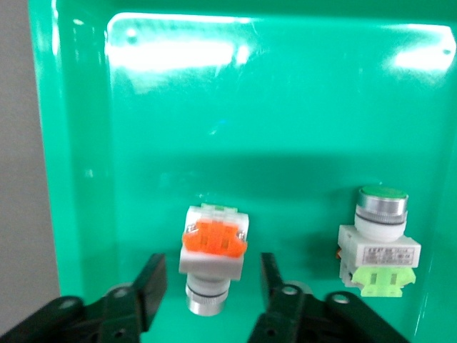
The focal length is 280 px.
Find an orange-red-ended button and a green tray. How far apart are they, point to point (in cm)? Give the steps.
Orange-red-ended button: at (213, 237), depth ≈ 15.6 cm
Green tray: at (265, 108), depth ≈ 16.8 cm
Offset across the image ≈ 8.1 cm
Depth offset = 16.8 − 15.6 = 1.2 cm
Distance = √(offset across the image² + depth offset²) = √(8.1² + 1.2²) = 8.2 cm
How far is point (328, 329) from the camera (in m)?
0.102
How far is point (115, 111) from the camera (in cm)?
16.7
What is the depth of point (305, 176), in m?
0.177
